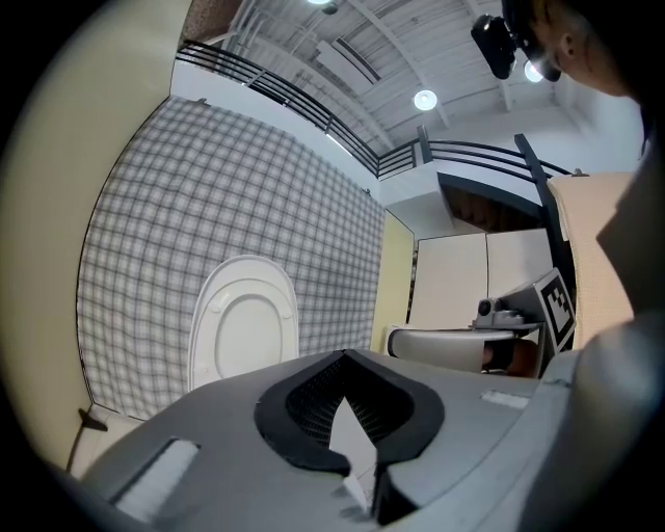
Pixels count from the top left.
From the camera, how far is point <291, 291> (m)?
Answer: 0.585 m.
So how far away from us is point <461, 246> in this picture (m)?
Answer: 1.528 m.
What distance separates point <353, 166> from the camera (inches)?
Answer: 88.4 in.
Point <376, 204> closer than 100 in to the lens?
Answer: Yep.
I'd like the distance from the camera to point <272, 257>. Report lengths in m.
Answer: 0.745 m.
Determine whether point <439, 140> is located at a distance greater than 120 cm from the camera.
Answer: Yep.
